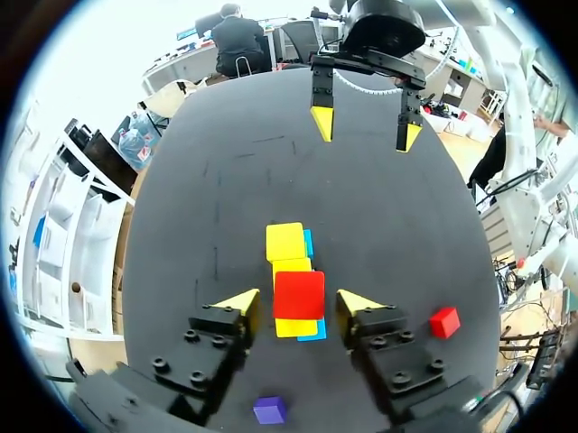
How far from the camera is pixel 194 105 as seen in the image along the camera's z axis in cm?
42.9

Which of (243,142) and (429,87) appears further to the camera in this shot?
(429,87)

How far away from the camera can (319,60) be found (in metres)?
0.14

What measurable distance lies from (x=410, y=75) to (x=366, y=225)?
204mm

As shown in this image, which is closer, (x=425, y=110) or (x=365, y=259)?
(x=365, y=259)

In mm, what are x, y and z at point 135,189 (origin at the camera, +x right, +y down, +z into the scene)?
(-1559, -295, 1324)

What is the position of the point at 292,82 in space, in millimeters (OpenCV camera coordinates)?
(-15, -387, 432)

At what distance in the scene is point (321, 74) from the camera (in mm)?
149

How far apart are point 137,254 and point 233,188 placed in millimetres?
220

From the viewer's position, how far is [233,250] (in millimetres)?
245

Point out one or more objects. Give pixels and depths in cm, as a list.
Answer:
- placed red cube (298, 294): 10.7 cm

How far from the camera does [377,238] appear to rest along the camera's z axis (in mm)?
240

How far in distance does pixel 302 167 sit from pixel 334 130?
113mm

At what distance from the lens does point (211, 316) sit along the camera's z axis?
69mm

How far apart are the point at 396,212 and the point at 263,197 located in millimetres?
198

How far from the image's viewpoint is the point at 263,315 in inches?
8.19

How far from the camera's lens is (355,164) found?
0.961ft

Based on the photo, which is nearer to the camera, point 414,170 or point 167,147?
point 414,170
